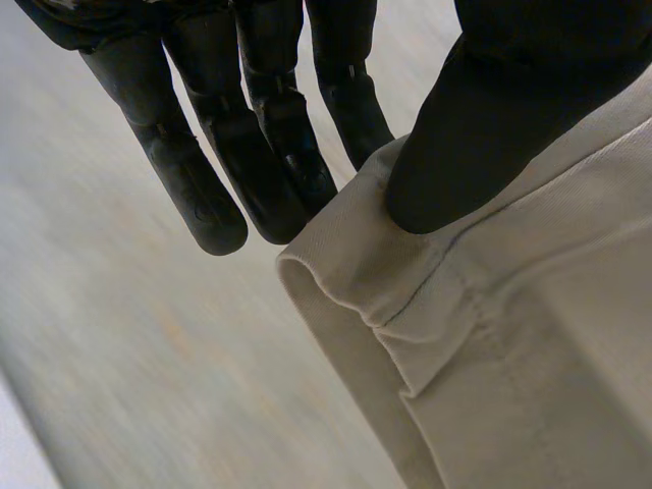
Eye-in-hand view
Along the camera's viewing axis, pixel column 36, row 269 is 58.2 cm out.
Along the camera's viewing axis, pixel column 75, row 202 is 60.8 cm out.
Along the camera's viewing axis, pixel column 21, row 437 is 51.0 cm out.
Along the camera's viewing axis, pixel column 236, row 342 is 55.7 cm out.
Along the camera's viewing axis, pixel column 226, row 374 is 54.6 cm out.
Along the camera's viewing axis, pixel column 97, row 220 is 60.1 cm out.
